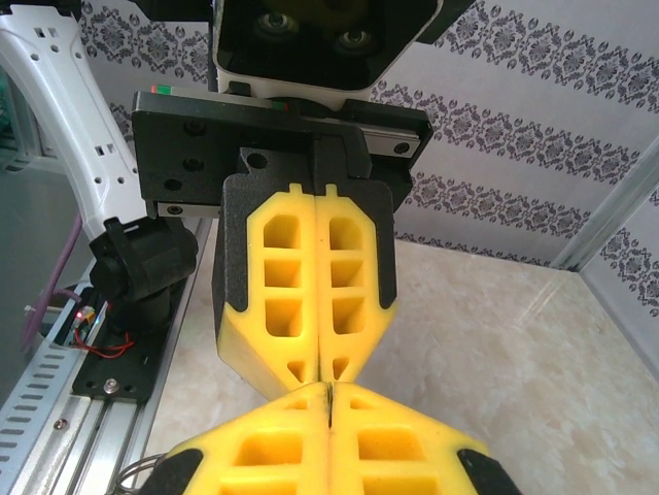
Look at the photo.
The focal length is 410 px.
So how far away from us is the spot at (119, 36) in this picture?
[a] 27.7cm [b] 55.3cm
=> b
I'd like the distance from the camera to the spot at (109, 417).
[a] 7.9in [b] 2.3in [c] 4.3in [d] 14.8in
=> d
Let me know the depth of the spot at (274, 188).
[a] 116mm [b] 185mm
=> a
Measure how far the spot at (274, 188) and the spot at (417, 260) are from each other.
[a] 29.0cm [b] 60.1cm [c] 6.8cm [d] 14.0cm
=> b
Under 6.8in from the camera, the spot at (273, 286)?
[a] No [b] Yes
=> b
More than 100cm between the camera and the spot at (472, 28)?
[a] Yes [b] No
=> b
